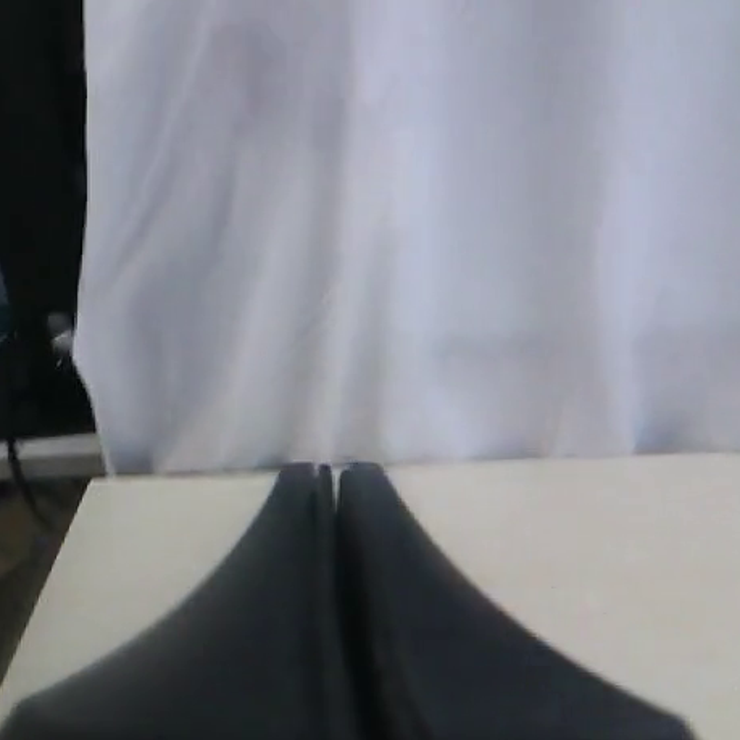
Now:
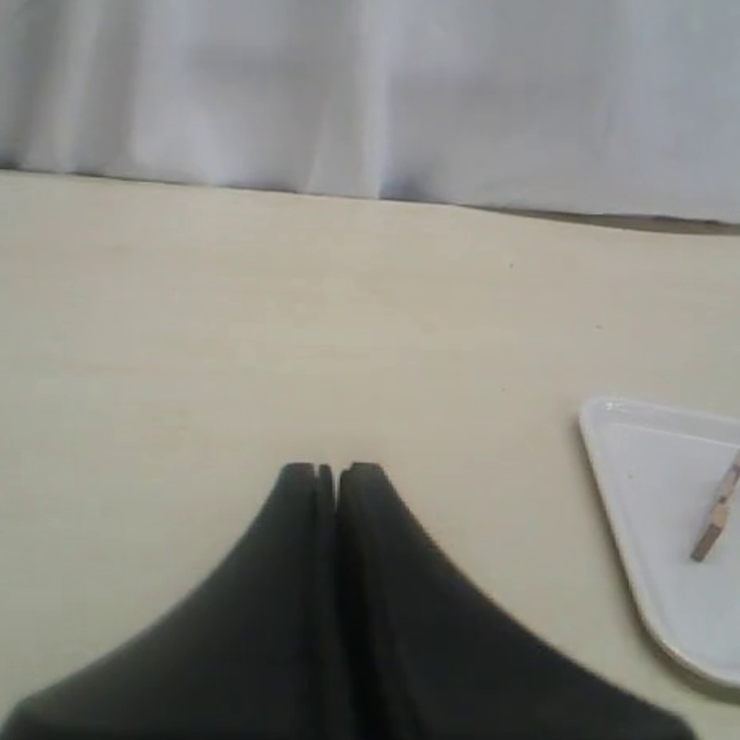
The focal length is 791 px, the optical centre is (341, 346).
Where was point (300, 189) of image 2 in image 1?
[544, 455]
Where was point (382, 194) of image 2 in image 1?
[635, 450]
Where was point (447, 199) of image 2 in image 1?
[705, 447]
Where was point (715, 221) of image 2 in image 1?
out of view
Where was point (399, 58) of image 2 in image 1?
[637, 327]
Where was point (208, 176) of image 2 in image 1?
[455, 451]
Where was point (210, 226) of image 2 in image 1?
[463, 517]
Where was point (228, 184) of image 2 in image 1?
[474, 456]
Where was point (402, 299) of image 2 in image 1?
[676, 606]
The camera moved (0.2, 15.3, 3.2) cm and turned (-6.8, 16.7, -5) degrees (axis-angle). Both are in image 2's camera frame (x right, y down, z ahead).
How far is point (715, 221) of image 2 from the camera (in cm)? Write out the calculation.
Match in image 1: out of view, so can't triangulate
Estimated depth ~ 78.1 cm
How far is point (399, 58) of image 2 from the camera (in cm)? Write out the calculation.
Match in image 1: (637, 327)
Lens distortion: small
With the camera's turn undone = (637, 327) rotated by (6.8, -16.7, 5) degrees = (400, 251)
Shift in y = 251 - 58 = 193 px
Pixels from centre = 251 - 346 = -95 px
Depth = (focal length * move down - pixels from centre * move ahead) / shift = (791 * 15.3 - (-95) * 3.2) / 193 = (12102.3 - (-304)) / 193 = 12406.3 / 193 = 64.3 cm
